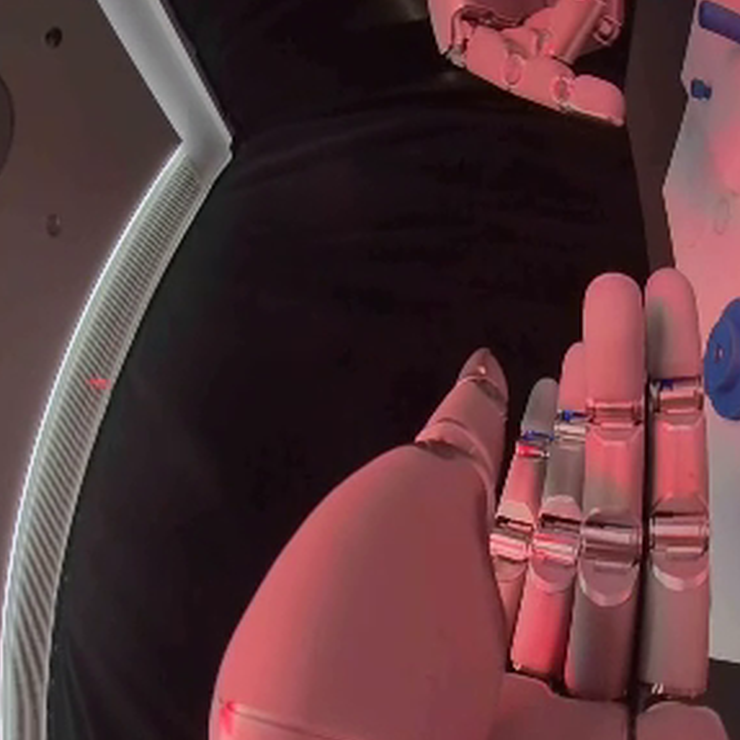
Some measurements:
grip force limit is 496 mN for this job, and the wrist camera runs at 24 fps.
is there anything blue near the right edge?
yes, there is
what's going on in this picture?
a jointed robotic hand lit in reddish light reaches over a black surface, with part of another robotic hand at the top and some blue parts on a pale panel at the right.
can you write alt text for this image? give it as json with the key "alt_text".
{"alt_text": "robotic fingers under reddish light above a black surface, with a curved pale strip on the left"}
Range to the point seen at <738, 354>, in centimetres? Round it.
That's 13 cm.
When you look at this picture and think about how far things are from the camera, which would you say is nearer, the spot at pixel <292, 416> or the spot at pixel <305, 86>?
That's the spot at pixel <292, 416>.
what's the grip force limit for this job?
496 mN
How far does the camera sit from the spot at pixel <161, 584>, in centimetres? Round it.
It's roughly 77 cm from the lens.
